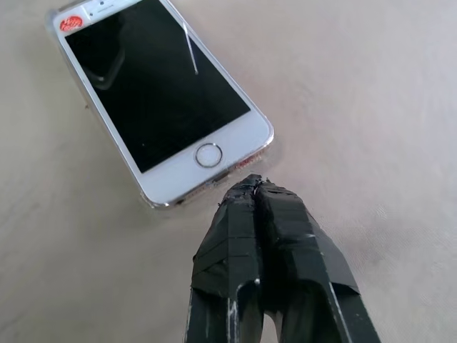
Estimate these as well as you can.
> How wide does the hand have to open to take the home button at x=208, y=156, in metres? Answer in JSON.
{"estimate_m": 0.011}
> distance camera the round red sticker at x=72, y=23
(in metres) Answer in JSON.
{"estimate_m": 0.146}
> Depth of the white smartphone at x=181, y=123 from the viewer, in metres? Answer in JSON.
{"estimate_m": 0.123}
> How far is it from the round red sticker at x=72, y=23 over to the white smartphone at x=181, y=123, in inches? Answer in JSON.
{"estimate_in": 3.4}
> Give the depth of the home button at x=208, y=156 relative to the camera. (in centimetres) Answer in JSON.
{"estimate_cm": 11.8}
